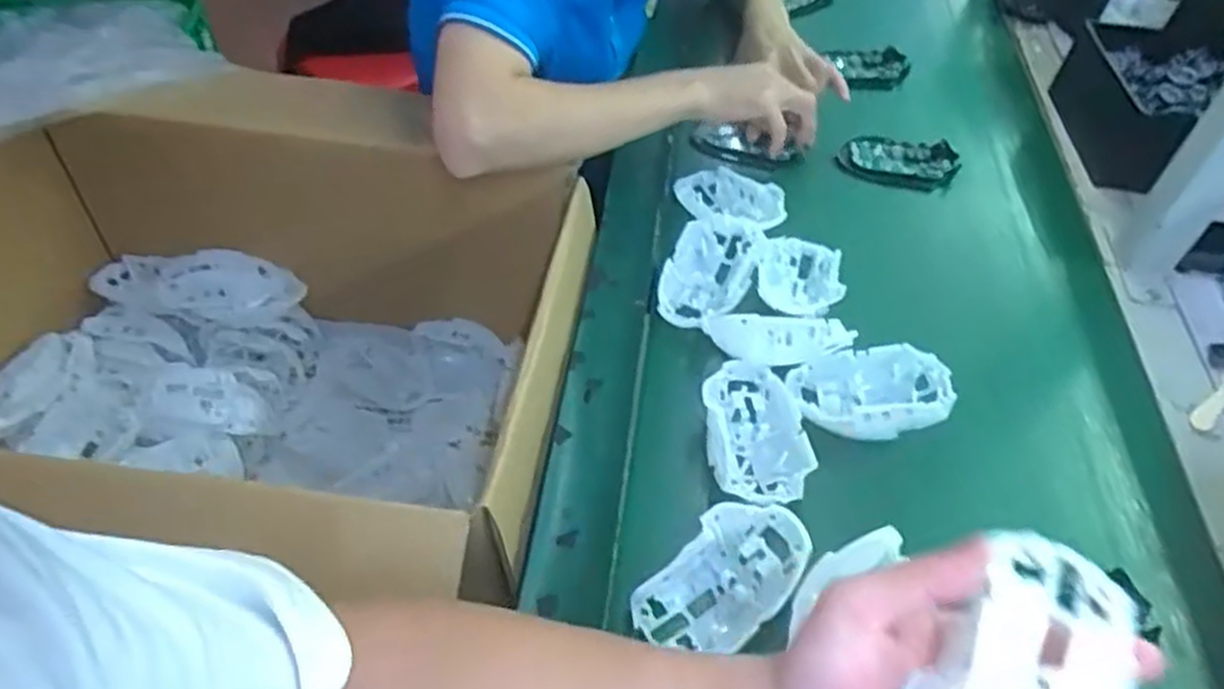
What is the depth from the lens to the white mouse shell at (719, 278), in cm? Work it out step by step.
Edge pixels: (726, 215), (686, 328)
True size parallel to the image plane: about 10.0 cm
Size in pixels = sqrt((726 - 686)^2 + (328 - 215)^2) = 120 px
Focal length: about 800 px
Depth = focal length * true size / size in pixels = 800 * 10.0 / 120 = 66.7 cm
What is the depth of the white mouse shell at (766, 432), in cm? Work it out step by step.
Edge pixels: (759, 364), (759, 503)
True size parallel to the image plane: about 9.8 cm
Size in pixels = 503 - 364 = 139 px
Depth = focal length * true size / size in pixels = 800 * 9.8 / 139 = 56.4 cm
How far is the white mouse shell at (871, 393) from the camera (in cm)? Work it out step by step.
Edge pixels: (795, 402), (952, 380)
True size parallel to the image plane: about 11.7 cm
Size in pixels = sqrt((952 - 795)^2 + (402 - 380)^2) = 159 px
Depth = focal length * true size / size in pixels = 800 * 11.7 / 159 = 58.9 cm
